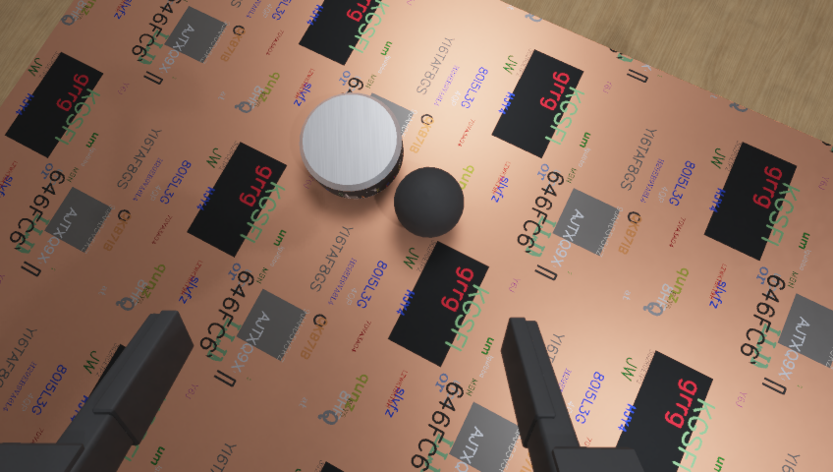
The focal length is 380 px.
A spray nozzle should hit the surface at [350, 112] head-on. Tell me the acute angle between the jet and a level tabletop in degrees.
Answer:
about 90°
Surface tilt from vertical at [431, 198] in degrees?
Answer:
about 83°
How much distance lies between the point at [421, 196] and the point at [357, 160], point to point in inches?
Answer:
about 3 in
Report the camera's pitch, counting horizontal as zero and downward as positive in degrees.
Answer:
about 82°
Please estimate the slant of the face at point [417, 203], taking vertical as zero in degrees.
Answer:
about 68°
